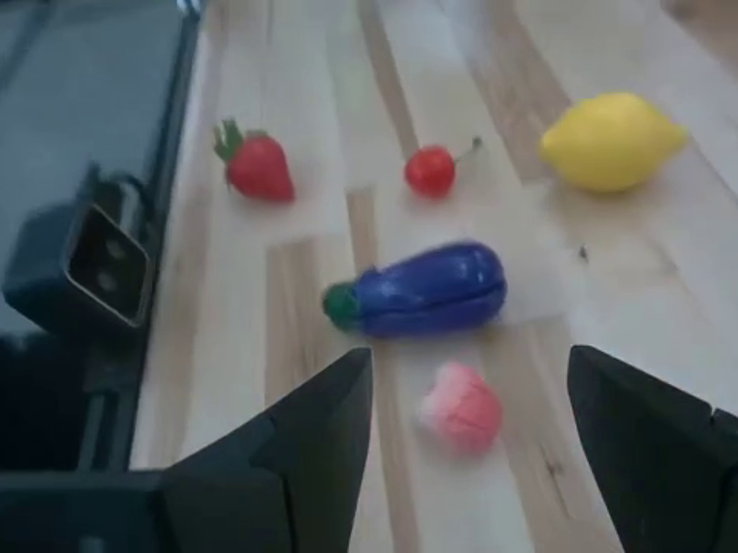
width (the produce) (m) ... 0.029
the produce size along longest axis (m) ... 0.069
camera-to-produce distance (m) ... 0.186
